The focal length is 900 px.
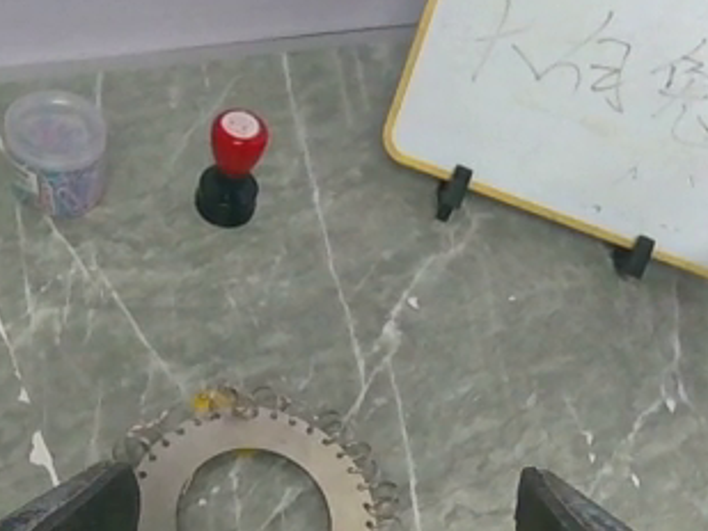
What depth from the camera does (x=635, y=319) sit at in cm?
66.3

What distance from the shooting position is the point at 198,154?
0.651 metres

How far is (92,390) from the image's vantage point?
20.16 inches

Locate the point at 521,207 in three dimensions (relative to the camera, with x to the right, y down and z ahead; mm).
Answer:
(129, -43, 703)

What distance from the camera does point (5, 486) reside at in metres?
0.463

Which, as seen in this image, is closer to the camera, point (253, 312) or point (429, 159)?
point (253, 312)

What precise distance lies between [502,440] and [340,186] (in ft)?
0.735

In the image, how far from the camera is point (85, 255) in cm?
57.1

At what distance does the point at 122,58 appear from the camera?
27.44 inches

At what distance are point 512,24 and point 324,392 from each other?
31.7 centimetres

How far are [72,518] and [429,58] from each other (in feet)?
1.959

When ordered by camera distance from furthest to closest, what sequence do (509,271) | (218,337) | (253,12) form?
(253,12)
(509,271)
(218,337)

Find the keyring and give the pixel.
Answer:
(255, 529)

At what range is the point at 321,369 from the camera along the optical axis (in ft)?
1.843

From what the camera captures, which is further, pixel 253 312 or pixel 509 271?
pixel 509 271

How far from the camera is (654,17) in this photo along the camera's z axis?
2.280 feet

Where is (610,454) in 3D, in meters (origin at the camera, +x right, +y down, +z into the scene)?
(0.169, 0.124, 0.578)

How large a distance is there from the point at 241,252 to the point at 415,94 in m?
0.178
